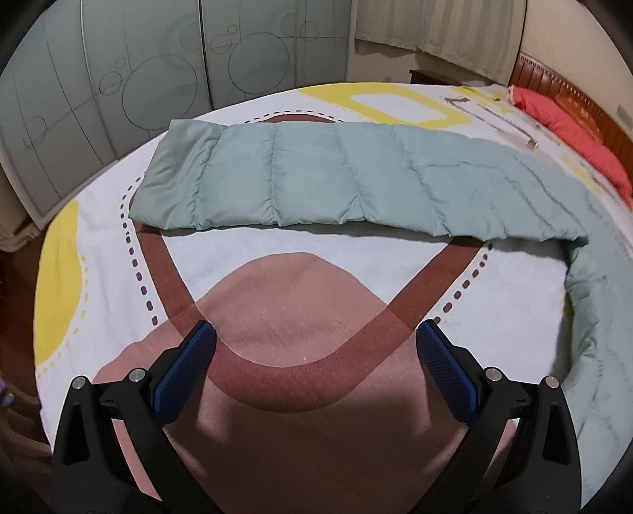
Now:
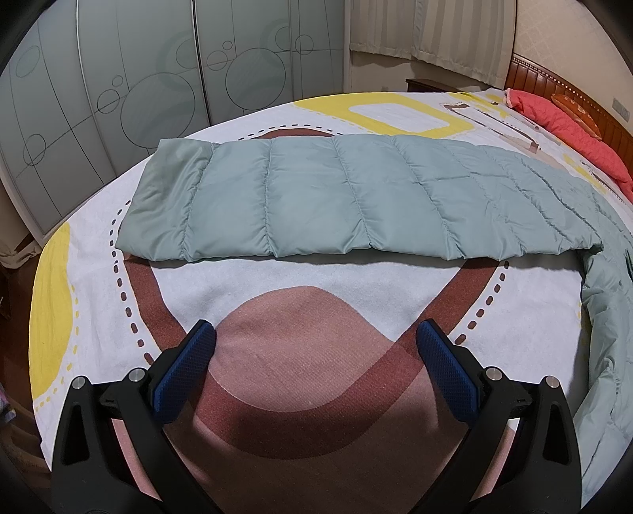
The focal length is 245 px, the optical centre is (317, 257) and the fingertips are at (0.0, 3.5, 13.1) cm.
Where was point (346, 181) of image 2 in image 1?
[344, 163]
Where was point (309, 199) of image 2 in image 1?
[311, 177]
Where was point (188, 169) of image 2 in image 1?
[199, 147]
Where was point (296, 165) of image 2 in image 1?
[299, 147]
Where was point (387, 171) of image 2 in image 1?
[383, 156]
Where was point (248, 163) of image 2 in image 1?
[255, 144]
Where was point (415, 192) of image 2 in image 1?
[407, 176]
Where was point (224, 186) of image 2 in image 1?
[233, 163]
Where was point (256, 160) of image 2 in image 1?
[263, 142]
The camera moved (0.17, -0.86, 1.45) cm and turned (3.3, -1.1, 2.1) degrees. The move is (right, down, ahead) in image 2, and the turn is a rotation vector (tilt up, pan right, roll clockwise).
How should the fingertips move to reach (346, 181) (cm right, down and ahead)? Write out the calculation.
Match in image 1: (344, 163)
Lens distortion: small
With the camera's turn undone = (344, 163) rotated by (-3.3, 1.1, -2.1) degrees = (345, 178)
Parallax in y = 178 - 181 = -3 px, too small to triangulate
Depth by eye: about 15.1 cm
Right of the camera = (x - centre x) * depth / focal length = (346 - 317) * 15.1 / 245 = 1.8 cm
Down from the camera = (y - centre y) * depth / focal length = (181 - 257) * 15.1 / 245 = -4.7 cm
From the fingertips = (right, down, depth) - fingertips = (1.8, -4.7, 15.1) - (0.0, 3.5, 13.1) = (1.8, -8.2, 2.0) cm
Between the fingers? no
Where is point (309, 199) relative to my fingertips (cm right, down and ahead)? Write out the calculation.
Match in image 1: (311, 177)
Lens distortion: small
With the camera's turn undone = (311, 177) rotated by (-3.3, 1.1, -2.1) degrees = (313, 193)
Parallax in y = 193 - 199 = -6 px, too small to triangulate
Depth by eye: about 13.7 cm
Right of the camera = (x - centre x) * depth / focal length = (309 - 317) * 13.7 / 245 = -0.4 cm
Down from the camera = (y - centre y) * depth / focal length = (199 - 257) * 13.7 / 245 = -3.2 cm
From the fingertips = (right, down, depth) - fingertips = (-0.4, -3.2, 13.7) - (0.0, 3.5, 13.1) = (-0.4, -6.7, 0.6) cm
Between the fingers? no
